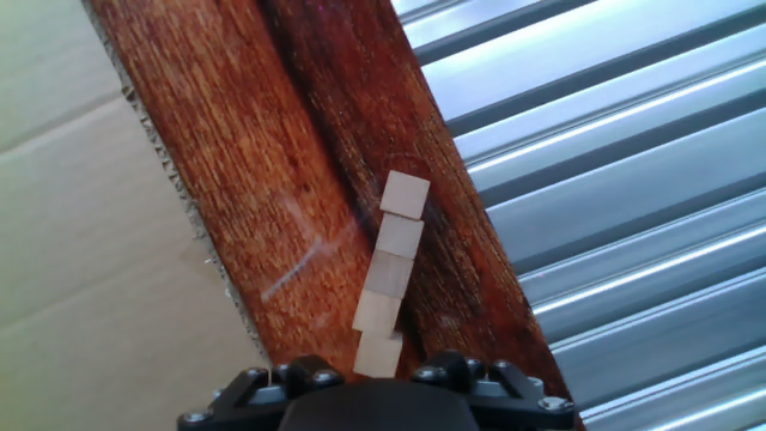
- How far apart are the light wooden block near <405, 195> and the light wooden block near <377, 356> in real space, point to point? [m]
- Straight line: 0.078m.
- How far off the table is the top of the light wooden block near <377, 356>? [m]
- It reaches 0.021m.
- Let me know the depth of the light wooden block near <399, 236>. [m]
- 0.258m or so.
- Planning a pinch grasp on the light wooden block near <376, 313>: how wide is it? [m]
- Best guess: 0.019m.
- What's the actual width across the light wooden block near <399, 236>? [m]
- Somewhere near 0.019m.
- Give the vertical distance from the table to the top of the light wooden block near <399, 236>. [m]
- It reaches 0.020m.
